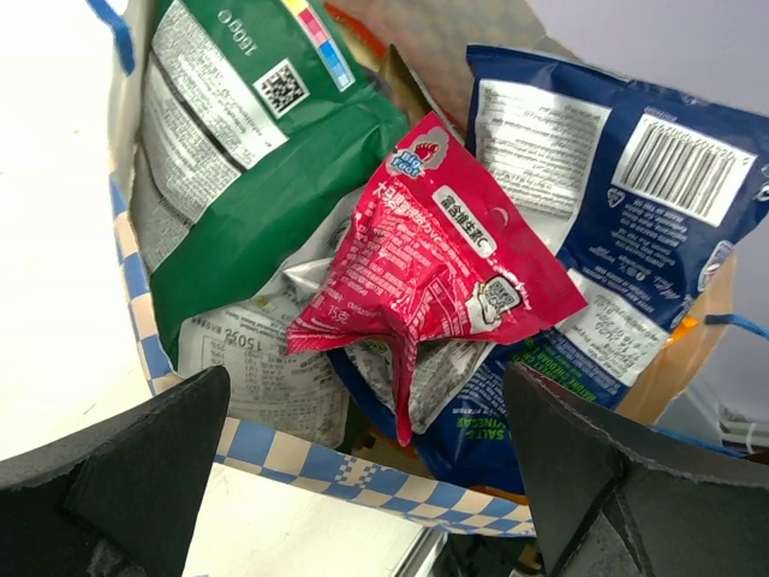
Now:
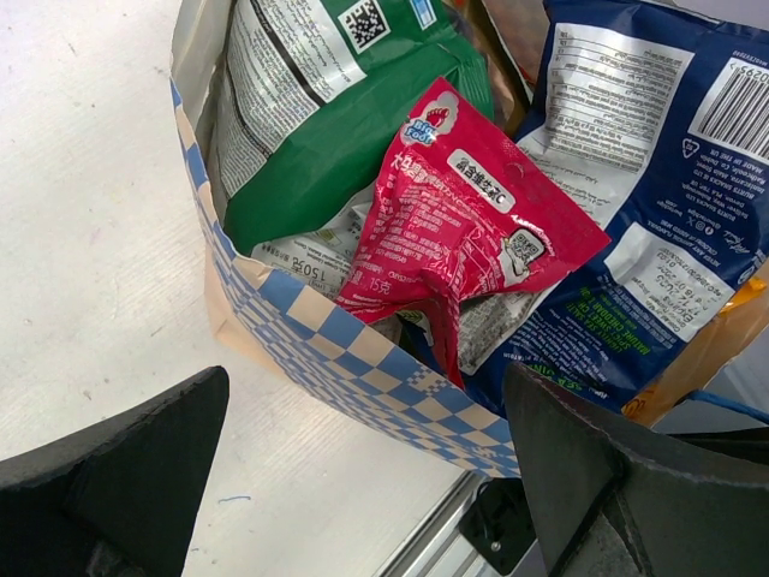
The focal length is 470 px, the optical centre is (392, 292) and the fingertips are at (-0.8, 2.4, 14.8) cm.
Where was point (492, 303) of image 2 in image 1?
[437, 360]
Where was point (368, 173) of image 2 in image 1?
[298, 237]
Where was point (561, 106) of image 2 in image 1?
[491, 159]
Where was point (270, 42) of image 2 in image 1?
[183, 112]
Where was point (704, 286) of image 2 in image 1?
[641, 332]
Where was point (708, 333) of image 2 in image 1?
[648, 376]
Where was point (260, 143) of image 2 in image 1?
[180, 214]
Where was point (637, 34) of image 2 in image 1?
[557, 90]
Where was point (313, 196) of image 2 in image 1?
[242, 264]
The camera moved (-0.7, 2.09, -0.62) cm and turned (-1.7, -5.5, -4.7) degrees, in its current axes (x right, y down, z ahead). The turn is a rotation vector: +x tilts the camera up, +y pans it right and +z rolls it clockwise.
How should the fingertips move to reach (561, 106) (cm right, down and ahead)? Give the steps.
In image 1: (491, 159)
Lens distortion: small
Corrected for the turn = (491, 159) rotated by (1.7, 5.5, 4.7) degrees = (552, 151)
Parallax in y = 151 - 106 = 45 px
Pixels from centre = 151 - 292 = -141 px
Depth = (focal length * move down - pixels from centre * move ahead) / parallax = (470 * 2.09 - (-141) * (-0.62)) / 45 = (982.3 - 87.42) / 45 = 894.88 / 45 = 19.9 cm
Right of the camera = (x - centre x) * depth / focal length = (561 - 392) * 19.9 / 470 = 7.2 cm
Down from the camera = (y - centre y) * depth / focal length = (106 - 292) * 19.9 / 470 = -7.9 cm
Offset = (right, down, depth) - fingertips = (7.2, -7.9, 19.9) - (-0.8, 2.4, 14.8) = (8.0, -10.3, 5.1) cm
Between the fingers? no
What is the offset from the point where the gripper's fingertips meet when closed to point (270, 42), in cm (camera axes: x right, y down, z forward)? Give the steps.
In image 1: (183, 112)
Lens distortion: small
Corrected for the turn = (183, 112) rotated by (1.7, 5.5, 4.7) degrees = (248, 88)
Parallax in y = 88 - 42 = 46 px
Pixels from centre = 88 - 292 = -204 px
Depth = (focal length * move down - pixels from centre * move ahead) / parallax = (470 * 2.09 - (-204) * (-0.62)) / 46 = (982.3 - 126.48) / 46 = 855.82 / 46 = 18.6 cm
Right of the camera = (x - centre x) * depth / focal length = (270 - 392) * 18.6 / 470 = -4.8 cm
Down from the camera = (y - centre y) * depth / focal length = (42 - 292) * 18.6 / 470 = -9.9 cm
Offset = (right, down, depth) - fingertips = (-4.8, -9.9, 18.6) - (-0.8, 2.4, 14.8) = (-4.0, -12.3, 3.8) cm
Between the fingers? no
